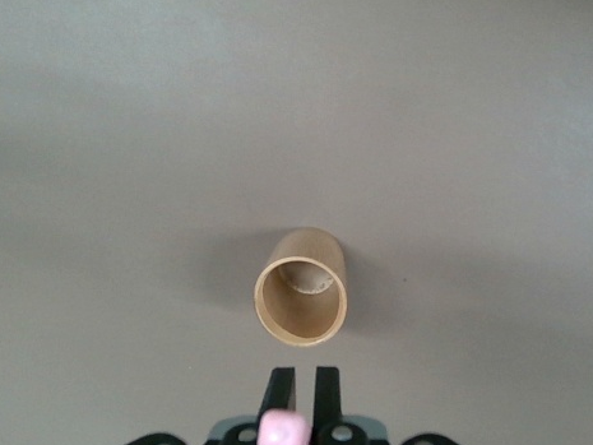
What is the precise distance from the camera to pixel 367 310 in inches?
21.57

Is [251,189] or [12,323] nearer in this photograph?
[251,189]

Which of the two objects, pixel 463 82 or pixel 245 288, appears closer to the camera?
pixel 463 82

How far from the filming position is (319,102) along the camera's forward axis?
0.506 metres

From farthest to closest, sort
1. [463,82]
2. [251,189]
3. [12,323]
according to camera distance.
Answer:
[12,323] > [251,189] > [463,82]

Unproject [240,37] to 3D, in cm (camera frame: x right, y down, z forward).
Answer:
(-5.6, -18.6, 50.0)

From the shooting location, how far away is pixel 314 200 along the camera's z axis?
20.77 inches

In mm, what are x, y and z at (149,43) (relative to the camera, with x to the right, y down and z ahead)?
(-147, -181, 510)

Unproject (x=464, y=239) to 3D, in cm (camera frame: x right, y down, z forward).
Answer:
(18.2, 1.8, 52.0)

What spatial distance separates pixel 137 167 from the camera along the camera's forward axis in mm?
539

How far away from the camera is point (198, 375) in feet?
1.914

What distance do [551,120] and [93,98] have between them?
47.4cm

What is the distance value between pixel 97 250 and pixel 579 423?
589 mm

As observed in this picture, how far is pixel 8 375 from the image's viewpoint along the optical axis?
0.604m

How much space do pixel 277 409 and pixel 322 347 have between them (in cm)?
44.7

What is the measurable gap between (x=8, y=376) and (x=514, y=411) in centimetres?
59.3

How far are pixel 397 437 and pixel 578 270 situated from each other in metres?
0.285

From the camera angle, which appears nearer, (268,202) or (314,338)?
(314,338)

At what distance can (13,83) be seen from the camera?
532 millimetres

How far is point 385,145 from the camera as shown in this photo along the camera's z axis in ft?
1.667

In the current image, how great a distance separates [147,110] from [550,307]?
0.486m

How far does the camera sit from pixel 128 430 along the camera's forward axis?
607 millimetres

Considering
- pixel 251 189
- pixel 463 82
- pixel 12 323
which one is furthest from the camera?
pixel 12 323
